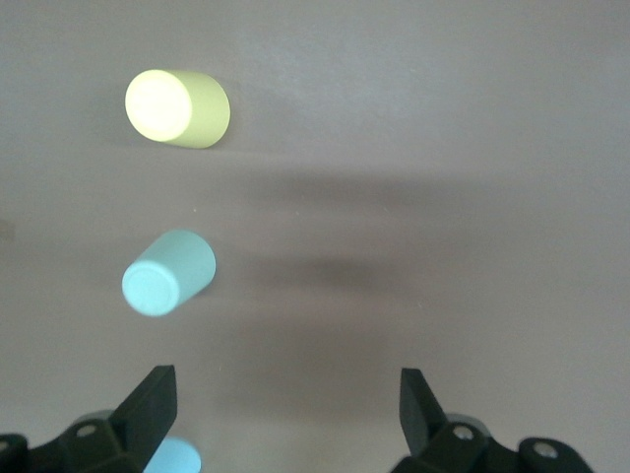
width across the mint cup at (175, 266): 2.5 in
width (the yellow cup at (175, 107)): 2.4 in
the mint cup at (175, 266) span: 4.1 in
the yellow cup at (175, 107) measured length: 3.9 in
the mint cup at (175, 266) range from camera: 14.3 in
